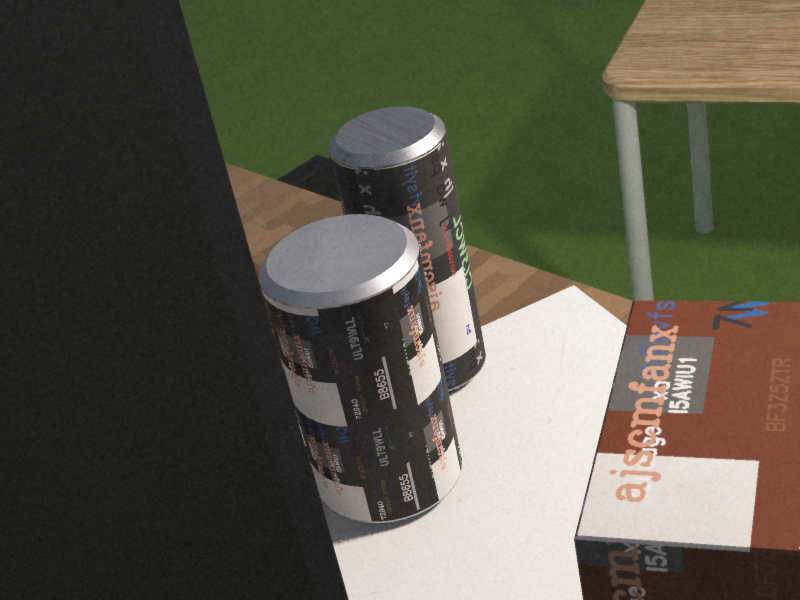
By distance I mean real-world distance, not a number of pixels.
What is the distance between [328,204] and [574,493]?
0.32m

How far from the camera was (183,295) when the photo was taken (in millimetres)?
283

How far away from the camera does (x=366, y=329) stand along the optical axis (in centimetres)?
52.6

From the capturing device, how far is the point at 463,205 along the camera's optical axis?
2403 mm

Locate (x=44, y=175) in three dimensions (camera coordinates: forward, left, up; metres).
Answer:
(0.253, 0.067, 0.023)

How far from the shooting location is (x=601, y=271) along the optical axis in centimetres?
214.9

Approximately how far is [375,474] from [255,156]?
2.20 metres

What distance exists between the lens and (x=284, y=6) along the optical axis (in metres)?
3.40

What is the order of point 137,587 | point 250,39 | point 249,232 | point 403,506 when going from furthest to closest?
point 250,39 > point 249,232 > point 403,506 > point 137,587

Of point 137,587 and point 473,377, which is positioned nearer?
point 137,587

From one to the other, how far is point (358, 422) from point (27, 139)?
0.32 meters

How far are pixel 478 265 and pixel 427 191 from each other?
6.26 inches

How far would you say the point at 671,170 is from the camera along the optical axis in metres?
2.37

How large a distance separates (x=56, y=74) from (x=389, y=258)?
29.1cm

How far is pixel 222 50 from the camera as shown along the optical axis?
322.6 centimetres

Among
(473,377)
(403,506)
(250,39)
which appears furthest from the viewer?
(250,39)

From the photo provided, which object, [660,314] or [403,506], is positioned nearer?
[660,314]

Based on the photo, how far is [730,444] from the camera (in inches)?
14.15

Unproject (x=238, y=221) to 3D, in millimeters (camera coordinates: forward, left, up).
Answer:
(287, 34, 17)

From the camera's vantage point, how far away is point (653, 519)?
342 millimetres

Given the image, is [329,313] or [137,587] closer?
[137,587]

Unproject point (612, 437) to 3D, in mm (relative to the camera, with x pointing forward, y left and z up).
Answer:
(370, -58, -38)

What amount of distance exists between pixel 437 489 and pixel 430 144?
14.9 centimetres
